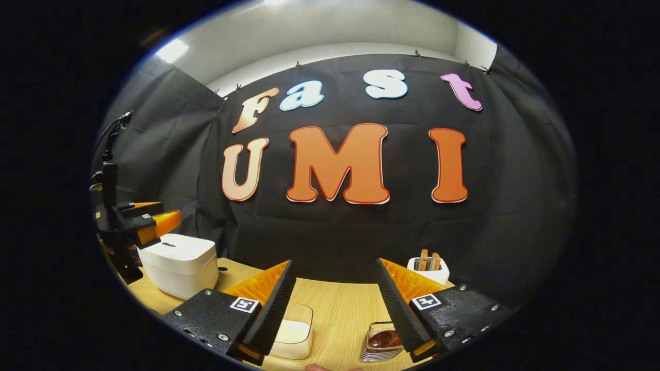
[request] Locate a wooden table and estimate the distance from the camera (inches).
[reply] column 340, row 309, 14.2 inches
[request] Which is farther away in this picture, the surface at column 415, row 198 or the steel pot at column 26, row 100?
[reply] not in frame
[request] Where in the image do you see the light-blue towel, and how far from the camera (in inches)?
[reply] not found
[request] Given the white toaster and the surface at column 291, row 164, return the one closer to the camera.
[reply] the white toaster
